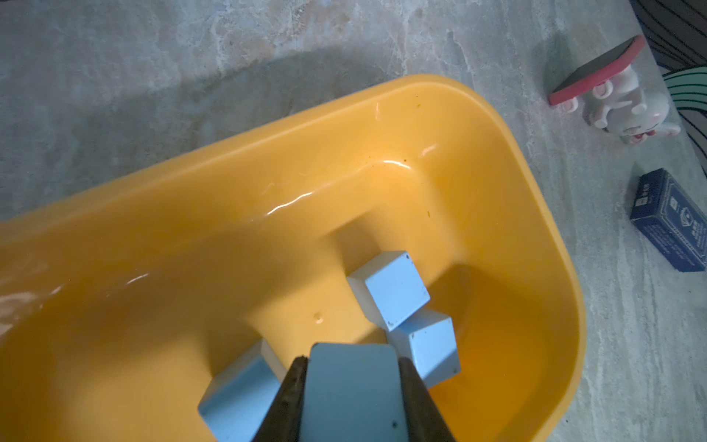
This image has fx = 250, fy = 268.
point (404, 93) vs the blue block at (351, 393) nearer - The blue block at (351, 393)
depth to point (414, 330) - 13.8 cm
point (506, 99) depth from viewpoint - 22.7 cm
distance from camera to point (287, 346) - 14.3 cm
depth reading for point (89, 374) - 11.5 cm
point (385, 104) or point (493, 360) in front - Point (385, 104)
